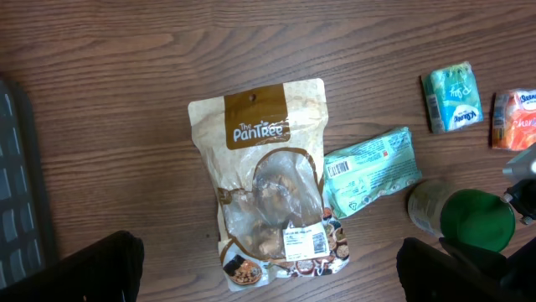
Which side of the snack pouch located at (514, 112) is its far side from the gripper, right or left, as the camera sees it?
right
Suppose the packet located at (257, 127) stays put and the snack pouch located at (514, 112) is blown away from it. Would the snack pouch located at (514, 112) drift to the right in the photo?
yes
